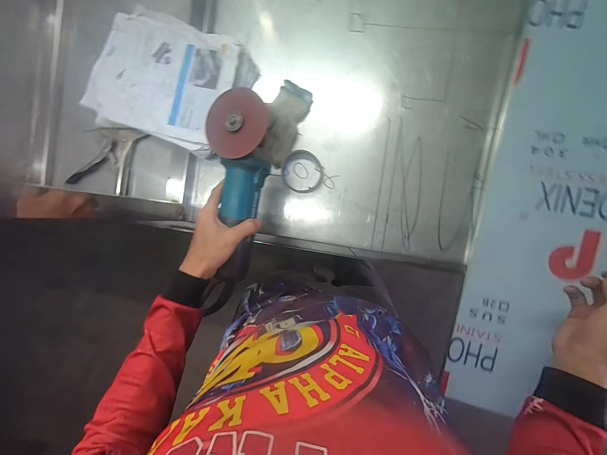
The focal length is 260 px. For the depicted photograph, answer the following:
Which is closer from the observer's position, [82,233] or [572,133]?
[572,133]

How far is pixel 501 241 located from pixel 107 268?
2179 millimetres

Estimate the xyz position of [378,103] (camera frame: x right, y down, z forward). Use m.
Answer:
(0.149, -0.247, 0.520)

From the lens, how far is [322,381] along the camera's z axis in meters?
0.200

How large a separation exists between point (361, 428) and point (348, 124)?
1.628ft

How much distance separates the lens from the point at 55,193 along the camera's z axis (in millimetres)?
418

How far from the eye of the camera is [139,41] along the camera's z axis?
553mm

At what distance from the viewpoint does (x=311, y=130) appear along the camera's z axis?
534mm

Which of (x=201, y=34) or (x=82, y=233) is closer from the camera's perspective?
(x=201, y=34)

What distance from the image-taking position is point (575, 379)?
1.060 feet

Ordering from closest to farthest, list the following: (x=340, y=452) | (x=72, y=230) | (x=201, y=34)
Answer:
(x=340, y=452)
(x=201, y=34)
(x=72, y=230)

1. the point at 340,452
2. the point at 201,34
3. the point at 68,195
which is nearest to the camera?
the point at 340,452

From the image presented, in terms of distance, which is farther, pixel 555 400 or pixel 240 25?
pixel 240 25

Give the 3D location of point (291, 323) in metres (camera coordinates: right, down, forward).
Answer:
(-0.016, 0.126, 0.342)

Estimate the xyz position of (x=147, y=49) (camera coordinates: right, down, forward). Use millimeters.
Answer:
(-330, -377, 553)

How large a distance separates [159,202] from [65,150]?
0.257 meters

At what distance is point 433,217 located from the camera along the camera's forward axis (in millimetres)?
503

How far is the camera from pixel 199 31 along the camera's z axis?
1.748 feet

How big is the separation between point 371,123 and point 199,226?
1.240 feet

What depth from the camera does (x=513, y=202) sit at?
0.470 meters

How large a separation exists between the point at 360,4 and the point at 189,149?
44.7cm

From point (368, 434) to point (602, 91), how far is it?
0.633 m

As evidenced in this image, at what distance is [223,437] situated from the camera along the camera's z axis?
15.3 centimetres
